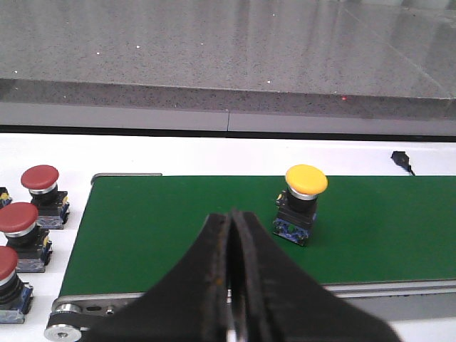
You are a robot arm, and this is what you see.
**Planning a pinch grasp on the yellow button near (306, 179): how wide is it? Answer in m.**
0.037 m

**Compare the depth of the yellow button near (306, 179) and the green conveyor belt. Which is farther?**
the green conveyor belt

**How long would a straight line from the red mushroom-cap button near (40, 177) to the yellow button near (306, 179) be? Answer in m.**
0.287 m

